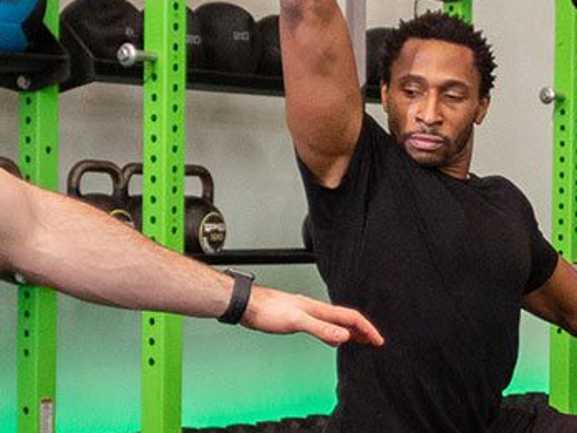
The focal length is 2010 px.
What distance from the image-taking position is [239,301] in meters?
1.79

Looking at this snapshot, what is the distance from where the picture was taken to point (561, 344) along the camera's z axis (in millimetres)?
4721

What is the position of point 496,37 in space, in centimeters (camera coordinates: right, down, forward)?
(61, -52, 586)

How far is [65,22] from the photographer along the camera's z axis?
13.2 ft

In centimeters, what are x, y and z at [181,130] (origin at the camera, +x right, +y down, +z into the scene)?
(-20, -16, 385)

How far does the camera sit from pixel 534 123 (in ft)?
19.8

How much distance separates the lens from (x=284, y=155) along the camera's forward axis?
17.0ft

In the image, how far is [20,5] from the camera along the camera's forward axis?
3771 millimetres

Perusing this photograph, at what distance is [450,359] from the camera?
2543mm

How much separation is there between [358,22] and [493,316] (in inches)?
19.2

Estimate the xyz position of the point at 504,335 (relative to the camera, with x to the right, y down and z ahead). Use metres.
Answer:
(0.28, 0.16, 2.60)

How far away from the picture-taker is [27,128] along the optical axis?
13.2 feet

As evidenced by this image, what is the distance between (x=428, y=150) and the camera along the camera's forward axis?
262cm
